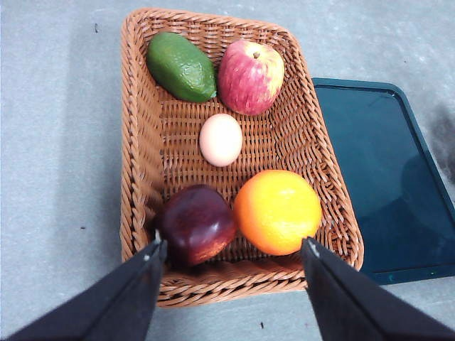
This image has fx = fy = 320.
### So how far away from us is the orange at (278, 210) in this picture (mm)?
Depth: 265mm.

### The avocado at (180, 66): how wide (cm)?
Close to 5.4cm.

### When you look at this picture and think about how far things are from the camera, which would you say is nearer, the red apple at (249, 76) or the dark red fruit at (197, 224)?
The nearer one is the dark red fruit.

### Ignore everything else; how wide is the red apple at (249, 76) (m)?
Looks like 0.069m.

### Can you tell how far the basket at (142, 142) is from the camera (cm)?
Looks like 28.4cm.

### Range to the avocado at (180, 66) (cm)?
I'd say 32.3cm.

